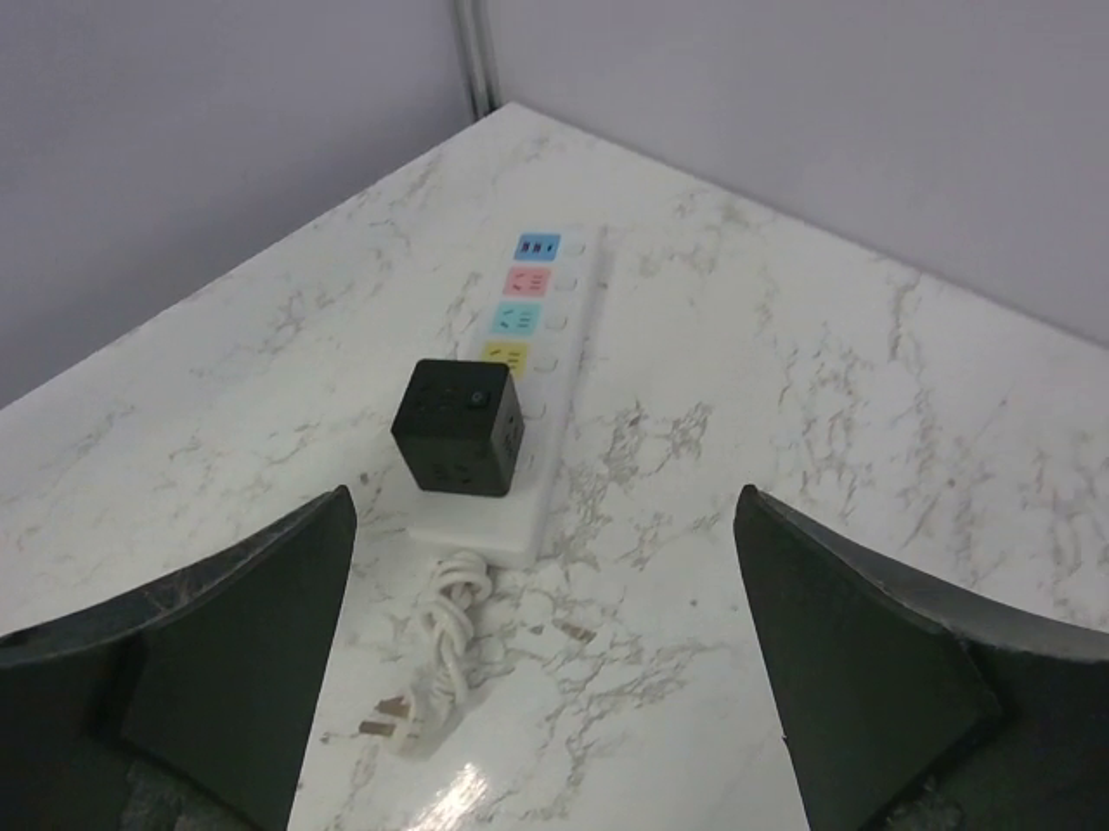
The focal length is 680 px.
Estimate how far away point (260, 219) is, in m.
0.68
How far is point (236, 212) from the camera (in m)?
0.66
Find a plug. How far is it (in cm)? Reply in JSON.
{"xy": [460, 423], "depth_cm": 37.6}
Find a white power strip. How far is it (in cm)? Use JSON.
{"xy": [529, 329], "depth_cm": 50.0}
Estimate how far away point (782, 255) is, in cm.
56.8
